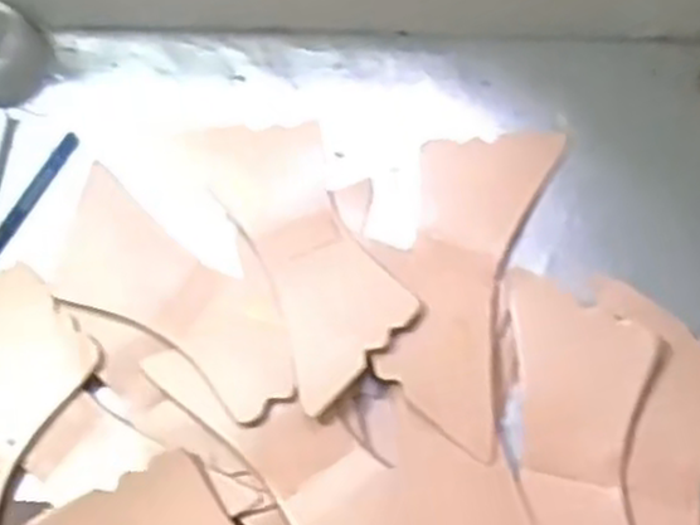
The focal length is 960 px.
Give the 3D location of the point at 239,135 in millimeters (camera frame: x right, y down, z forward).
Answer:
(-75, -86, 646)

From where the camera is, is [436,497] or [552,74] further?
[552,74]

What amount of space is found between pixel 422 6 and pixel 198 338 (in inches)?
11.12

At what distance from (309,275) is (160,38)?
0.219m

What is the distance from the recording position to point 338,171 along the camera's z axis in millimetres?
638

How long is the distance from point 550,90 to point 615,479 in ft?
0.866

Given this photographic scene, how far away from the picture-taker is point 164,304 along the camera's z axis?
0.596m

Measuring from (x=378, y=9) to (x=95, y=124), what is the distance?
0.213 m

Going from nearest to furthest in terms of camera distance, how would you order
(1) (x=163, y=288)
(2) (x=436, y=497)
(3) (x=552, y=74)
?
(2) (x=436, y=497)
(1) (x=163, y=288)
(3) (x=552, y=74)

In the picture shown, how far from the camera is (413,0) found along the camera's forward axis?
2.207 ft

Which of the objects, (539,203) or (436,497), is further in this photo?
(539,203)

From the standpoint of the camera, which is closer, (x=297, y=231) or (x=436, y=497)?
(x=436, y=497)

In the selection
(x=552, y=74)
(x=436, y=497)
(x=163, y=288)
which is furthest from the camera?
(x=552, y=74)

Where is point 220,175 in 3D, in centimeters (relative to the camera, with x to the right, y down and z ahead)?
(-8.6, -5.8, 63.6)

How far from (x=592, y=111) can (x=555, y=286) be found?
0.129 meters

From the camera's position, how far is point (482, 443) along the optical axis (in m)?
0.561

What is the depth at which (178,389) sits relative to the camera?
57.7 centimetres

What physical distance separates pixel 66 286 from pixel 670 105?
0.413 metres

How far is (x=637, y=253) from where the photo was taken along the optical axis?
0.622 meters

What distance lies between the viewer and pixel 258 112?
0.652 m

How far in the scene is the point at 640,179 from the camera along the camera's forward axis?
634 millimetres

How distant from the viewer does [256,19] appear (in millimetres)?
687

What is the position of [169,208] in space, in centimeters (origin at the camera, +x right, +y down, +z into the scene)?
(-11.9, -3.6, 62.6)
